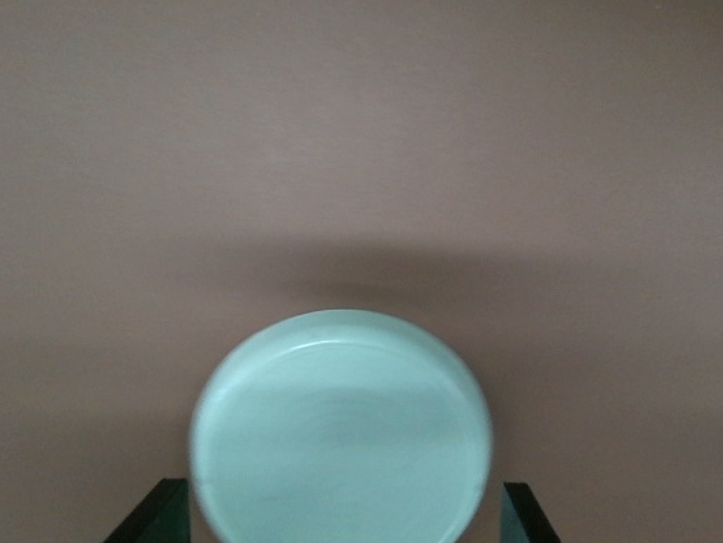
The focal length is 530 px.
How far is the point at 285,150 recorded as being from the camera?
0.296 metres

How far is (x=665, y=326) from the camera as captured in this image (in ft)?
1.033

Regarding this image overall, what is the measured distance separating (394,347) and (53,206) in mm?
204

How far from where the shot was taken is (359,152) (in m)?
0.297

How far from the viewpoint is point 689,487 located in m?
0.331

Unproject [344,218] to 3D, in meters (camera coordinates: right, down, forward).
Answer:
(-0.009, -0.029, 0.302)

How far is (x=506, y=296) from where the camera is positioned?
310mm

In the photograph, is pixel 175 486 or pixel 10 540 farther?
pixel 10 540

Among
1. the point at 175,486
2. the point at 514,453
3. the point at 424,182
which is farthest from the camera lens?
the point at 514,453

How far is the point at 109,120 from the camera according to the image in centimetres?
29.2

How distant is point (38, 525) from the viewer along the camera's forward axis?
325 millimetres

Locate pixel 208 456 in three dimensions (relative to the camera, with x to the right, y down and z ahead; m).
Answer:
(-0.087, 0.105, 0.299)

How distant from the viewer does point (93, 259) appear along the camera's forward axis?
303mm

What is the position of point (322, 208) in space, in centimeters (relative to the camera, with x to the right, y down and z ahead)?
(-2.2, -3.5, 30.1)

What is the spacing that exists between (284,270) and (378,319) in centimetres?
6.1

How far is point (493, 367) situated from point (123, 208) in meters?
0.233

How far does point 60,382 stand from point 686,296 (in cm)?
37.8

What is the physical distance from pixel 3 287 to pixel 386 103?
0.239 metres

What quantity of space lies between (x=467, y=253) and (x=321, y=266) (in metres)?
0.085

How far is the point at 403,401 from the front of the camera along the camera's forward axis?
0.296 metres

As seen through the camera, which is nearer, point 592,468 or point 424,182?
point 424,182

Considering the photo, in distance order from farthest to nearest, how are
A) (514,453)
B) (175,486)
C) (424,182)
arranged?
(514,453) > (424,182) > (175,486)

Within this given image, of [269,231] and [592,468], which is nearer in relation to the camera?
[269,231]
